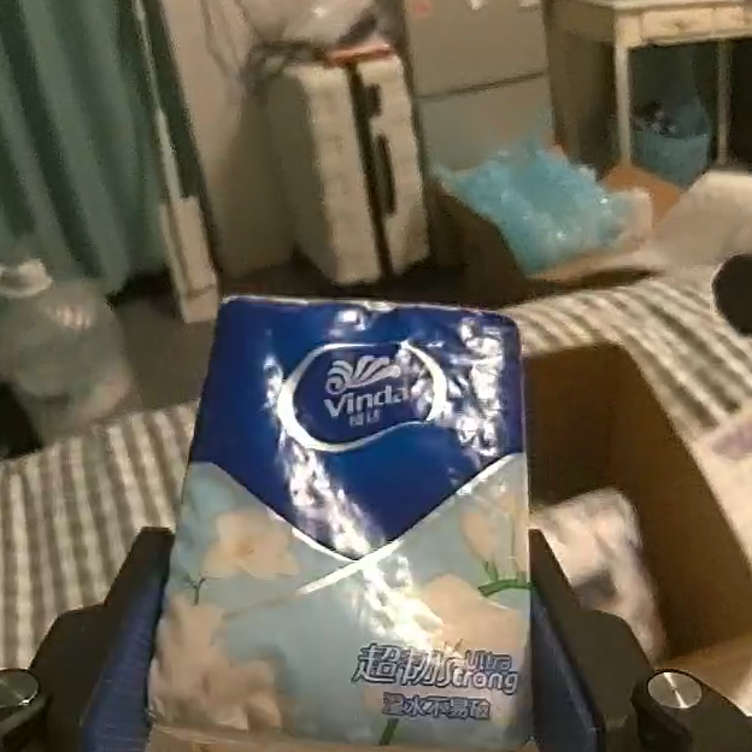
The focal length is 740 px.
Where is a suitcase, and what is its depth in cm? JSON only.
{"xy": [340, 123], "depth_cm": 167.8}
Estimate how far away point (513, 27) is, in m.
1.715
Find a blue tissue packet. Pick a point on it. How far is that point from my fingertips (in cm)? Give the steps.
Where the fingertips would meet: at (332, 554), depth ≈ 13.1 cm
Blue tissue packet: at (346, 601), depth ≈ 9.4 cm
Ahead = object depth - fingertip depth = 9.4 - 13.1 = -3.7 cm
Right of the fingertips ≈ 0.2 cm
Down from the fingertips ≈ -0.3 cm
Total distance = √(ahead² + right² + down²) = √((-3.7)² + 0.2² + (-0.3)²) = 3.7 cm
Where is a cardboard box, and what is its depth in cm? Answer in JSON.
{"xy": [594, 416], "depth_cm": 36.7}
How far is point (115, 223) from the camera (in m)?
2.115
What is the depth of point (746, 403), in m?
0.424
